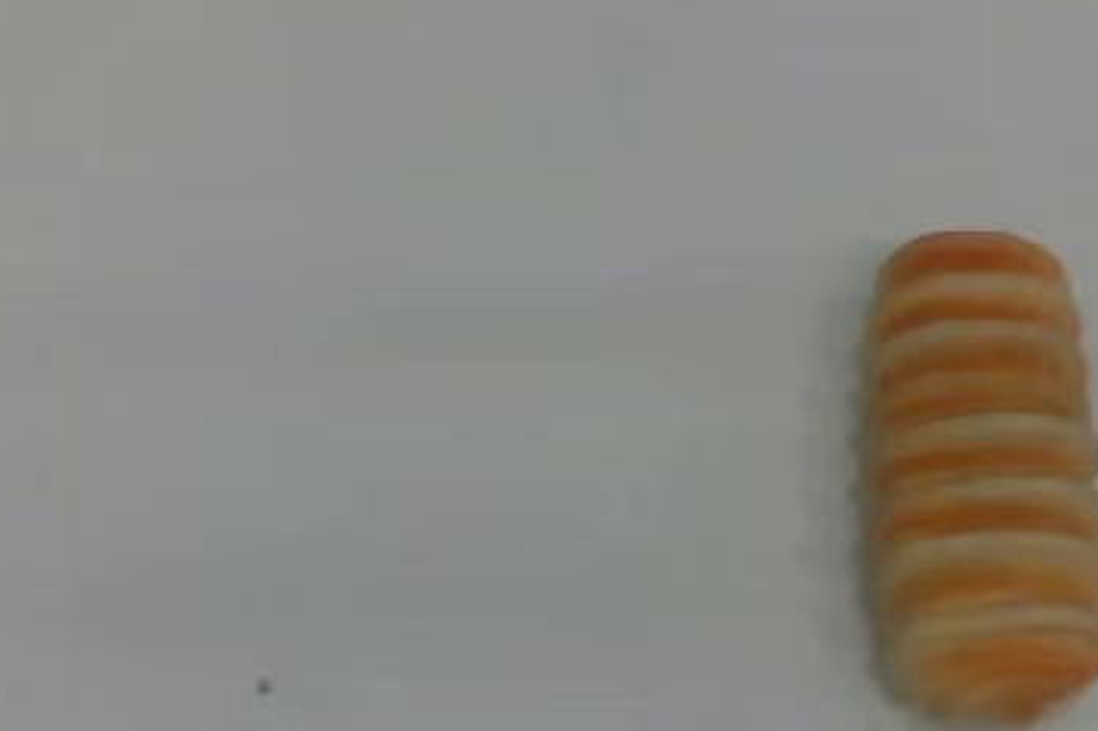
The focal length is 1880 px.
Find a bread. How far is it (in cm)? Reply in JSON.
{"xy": [991, 482], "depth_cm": 50.0}
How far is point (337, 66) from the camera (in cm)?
61.2
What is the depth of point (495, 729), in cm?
50.9
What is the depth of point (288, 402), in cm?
55.5
